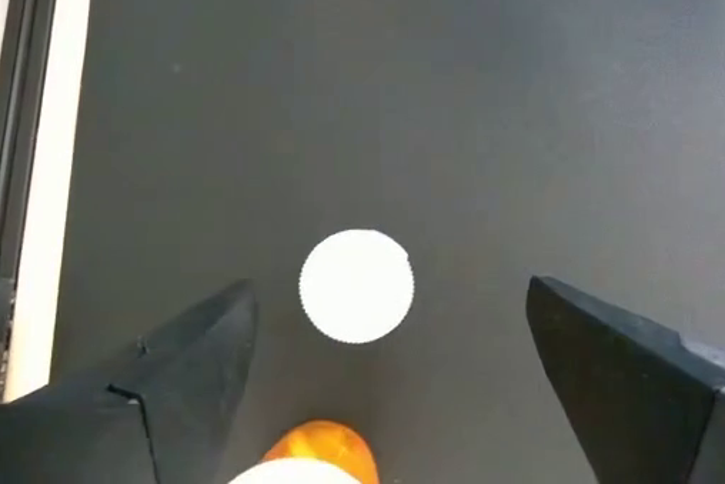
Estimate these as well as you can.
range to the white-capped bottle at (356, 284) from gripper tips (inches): 0.5
